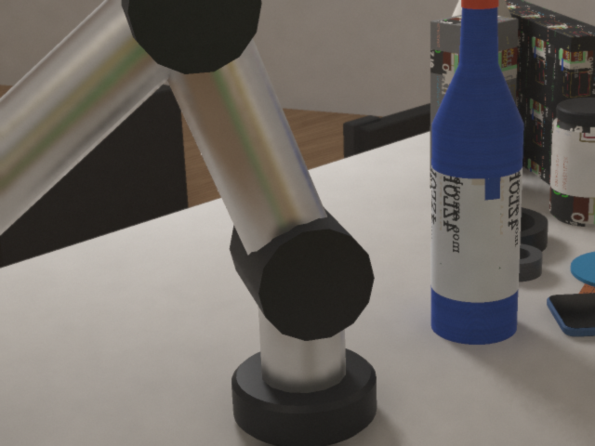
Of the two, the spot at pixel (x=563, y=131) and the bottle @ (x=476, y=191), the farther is the spot at pixel (x=563, y=131).
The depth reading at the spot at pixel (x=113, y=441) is 83.2 cm.
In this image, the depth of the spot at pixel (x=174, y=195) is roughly 296.4 cm.
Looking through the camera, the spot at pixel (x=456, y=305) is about 95.4 cm away.
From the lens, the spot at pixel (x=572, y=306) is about 100.5 cm away.
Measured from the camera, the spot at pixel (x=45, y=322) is 103.6 cm away.
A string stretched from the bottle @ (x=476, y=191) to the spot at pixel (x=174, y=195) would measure 210.6 cm.
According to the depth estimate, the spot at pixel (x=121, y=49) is 70.4 cm from the camera.
